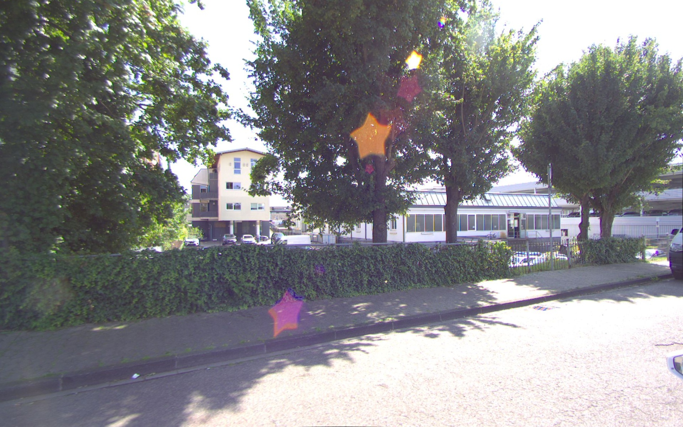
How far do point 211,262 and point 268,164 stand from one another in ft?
17.6

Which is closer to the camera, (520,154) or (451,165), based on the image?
(451,165)

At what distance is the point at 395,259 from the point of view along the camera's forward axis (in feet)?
26.3

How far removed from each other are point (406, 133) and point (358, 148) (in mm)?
1788

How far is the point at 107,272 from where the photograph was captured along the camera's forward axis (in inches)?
209

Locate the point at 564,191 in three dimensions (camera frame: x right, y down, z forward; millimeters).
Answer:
(9060, -977, 14442)

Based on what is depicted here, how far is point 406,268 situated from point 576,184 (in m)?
8.24

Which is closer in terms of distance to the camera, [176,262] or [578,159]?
[176,262]

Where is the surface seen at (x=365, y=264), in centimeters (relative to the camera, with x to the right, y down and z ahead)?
(47, 101, 756)

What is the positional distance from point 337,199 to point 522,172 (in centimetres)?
861

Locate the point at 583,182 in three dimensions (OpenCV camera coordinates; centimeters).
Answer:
(838, -114, 1224)

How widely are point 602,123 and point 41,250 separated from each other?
14.8m

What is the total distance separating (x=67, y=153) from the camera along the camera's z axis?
17.9 ft

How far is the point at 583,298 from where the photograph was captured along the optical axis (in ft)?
23.5

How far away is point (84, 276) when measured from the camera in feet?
16.8

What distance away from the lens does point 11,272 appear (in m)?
4.80

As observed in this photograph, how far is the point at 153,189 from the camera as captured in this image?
733 cm

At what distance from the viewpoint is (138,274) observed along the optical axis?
5468 millimetres

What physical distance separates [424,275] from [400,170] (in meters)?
3.14

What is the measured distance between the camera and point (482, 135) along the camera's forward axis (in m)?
10.1

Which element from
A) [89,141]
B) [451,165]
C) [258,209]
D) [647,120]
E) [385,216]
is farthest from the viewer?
[258,209]

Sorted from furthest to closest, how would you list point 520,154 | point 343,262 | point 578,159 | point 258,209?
point 258,209
point 520,154
point 578,159
point 343,262

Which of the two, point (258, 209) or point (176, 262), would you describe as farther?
point (258, 209)
